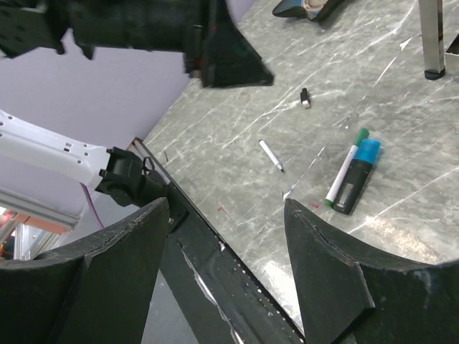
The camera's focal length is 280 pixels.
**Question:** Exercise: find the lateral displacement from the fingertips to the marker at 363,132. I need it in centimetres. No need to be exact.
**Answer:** 18 cm right

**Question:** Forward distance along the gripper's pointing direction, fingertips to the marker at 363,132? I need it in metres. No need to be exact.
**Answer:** ~0.21 m

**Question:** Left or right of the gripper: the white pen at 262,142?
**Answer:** Right

